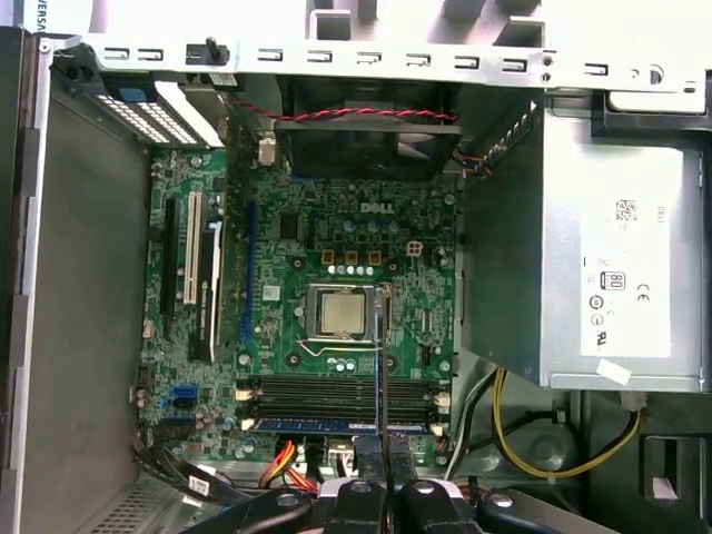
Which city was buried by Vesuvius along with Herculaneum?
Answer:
Pompeii was buried by the eruption in AD 79.
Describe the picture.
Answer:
A gripper reaches into an open desktop computer case with a green motherboard, a processor, memory slots and a power supply.
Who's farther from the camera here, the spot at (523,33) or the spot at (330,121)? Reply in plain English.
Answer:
The farther one is the spot at (523,33).
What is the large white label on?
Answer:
The silver power supply
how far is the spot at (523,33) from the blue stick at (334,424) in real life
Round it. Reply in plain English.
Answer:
About 13 in apart.
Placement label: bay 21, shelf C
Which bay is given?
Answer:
Bay 21
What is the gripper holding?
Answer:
A thin, flat strip seen edge-on
